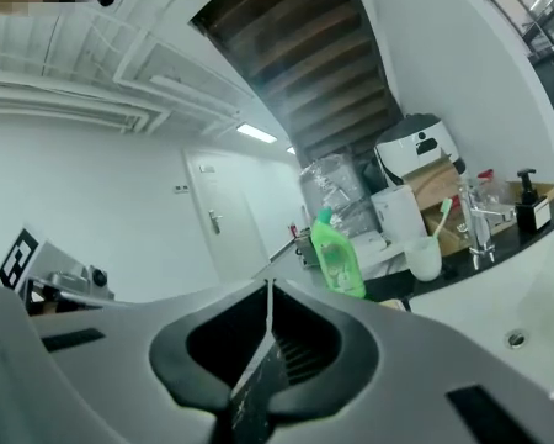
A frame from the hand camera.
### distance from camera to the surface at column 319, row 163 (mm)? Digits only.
1454

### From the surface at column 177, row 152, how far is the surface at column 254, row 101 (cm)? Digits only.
136

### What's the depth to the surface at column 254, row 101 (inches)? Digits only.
95

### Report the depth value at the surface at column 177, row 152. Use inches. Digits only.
87

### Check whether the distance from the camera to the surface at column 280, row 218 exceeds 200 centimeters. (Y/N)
Y

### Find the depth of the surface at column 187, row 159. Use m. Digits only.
2.33

